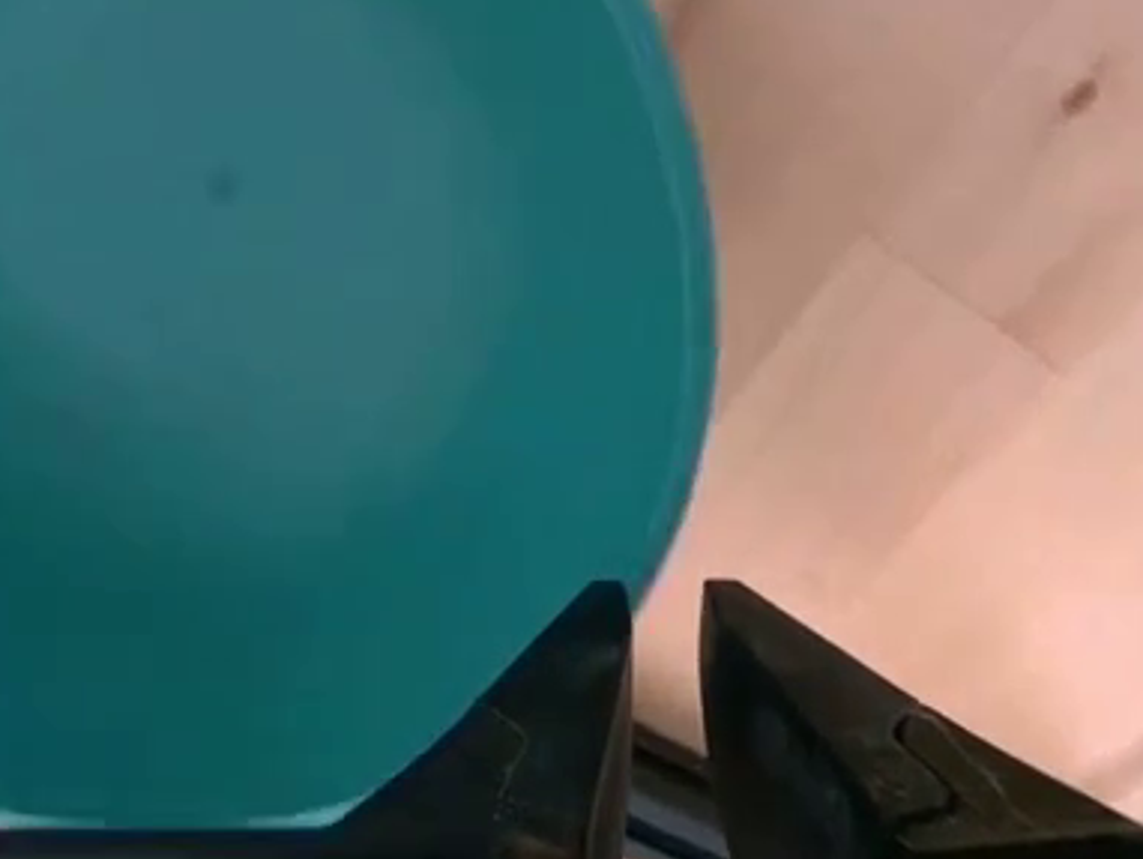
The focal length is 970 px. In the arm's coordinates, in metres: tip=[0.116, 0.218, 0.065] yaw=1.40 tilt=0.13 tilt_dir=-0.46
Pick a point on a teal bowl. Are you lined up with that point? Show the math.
Teal bowl: pixel (175, 294)
Where the gripper would land: (664, 397)
Error right in the picture ≈ -0.081 m
Error up in the picture ≈ 0.019 m
Picture right, in the arm's axes = (cos(yaw), sin(yaw)) = (cos(1.40), sin(1.40)) = (0.170, 0.985)
Picture up, in the arm's axes = (-sin(yaw), cos(yaw)) = (-0.985, 0.170)
Move = error right · picture right + error up · picture up = -0.081 · (0.170, 0.985) + 0.019 · (-0.985, 0.170) = (-0.032, -0.077) m
Target = tip + move = (0.116, 0.218) + (-0.032, -0.077) = (0.084, 0.141) m
Distance to move = √((-0.032)² + (-0.077)²) = 0.083 m
Lined up (within 0.02 m)? 0.083 ≥ 0.02, so no
